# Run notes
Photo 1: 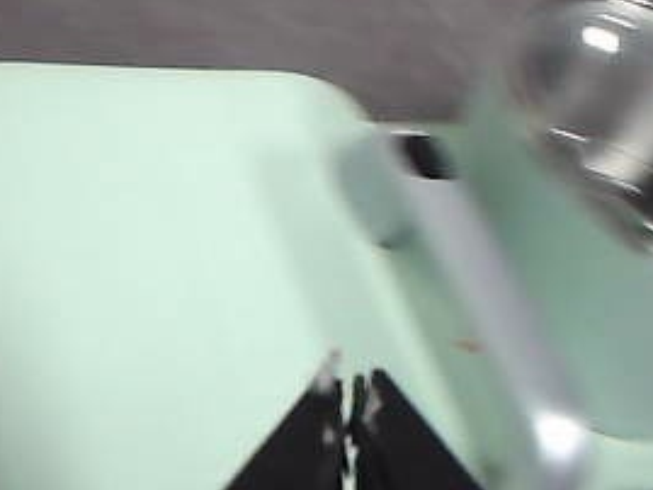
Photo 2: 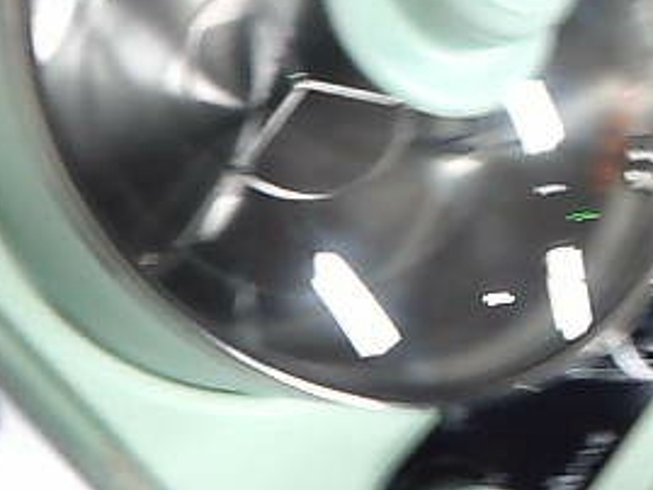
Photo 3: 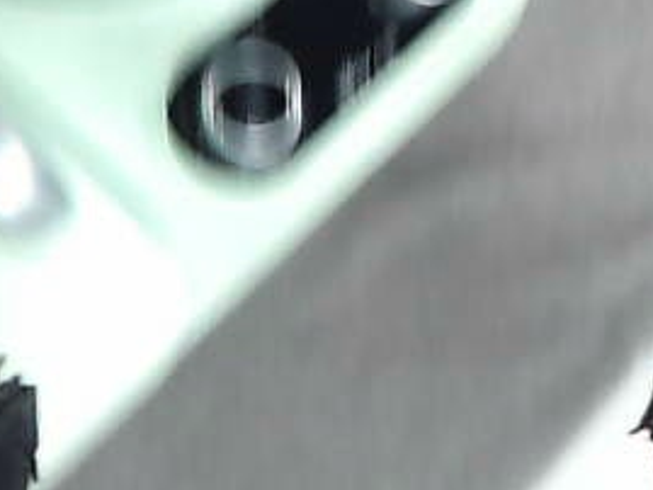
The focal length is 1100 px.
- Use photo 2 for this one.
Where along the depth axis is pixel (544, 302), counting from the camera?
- 235 millimetres.
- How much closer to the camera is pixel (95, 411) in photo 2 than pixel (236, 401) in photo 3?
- 146 millimetres.
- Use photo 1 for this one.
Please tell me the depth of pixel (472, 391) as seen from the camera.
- 336 millimetres.
